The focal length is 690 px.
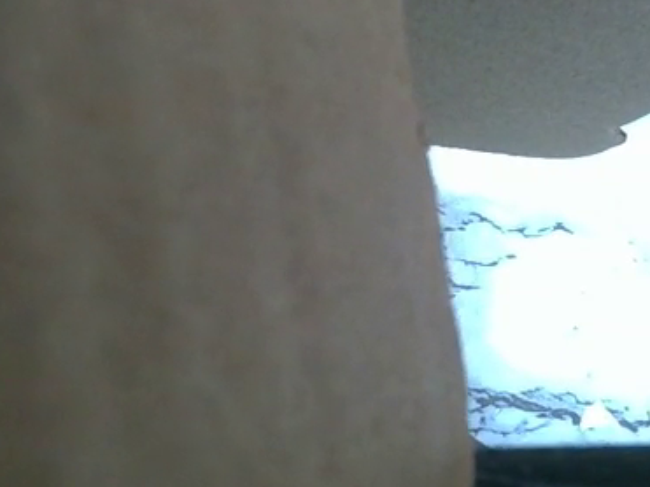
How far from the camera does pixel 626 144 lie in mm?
186

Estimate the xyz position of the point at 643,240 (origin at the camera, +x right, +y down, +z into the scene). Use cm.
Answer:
(8.7, -0.1, 18.5)

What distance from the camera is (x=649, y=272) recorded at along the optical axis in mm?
184

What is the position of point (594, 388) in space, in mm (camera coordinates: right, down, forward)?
(73, 39, 184)

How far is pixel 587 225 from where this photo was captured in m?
0.186

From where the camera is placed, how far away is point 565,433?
0.604 feet

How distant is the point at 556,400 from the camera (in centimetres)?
18.5

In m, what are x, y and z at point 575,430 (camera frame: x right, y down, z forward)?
(0.068, 0.050, 0.184)

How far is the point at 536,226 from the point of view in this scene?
0.612 feet

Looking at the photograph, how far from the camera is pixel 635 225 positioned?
185 millimetres

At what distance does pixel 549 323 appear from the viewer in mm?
185

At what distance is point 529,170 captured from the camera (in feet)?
0.614
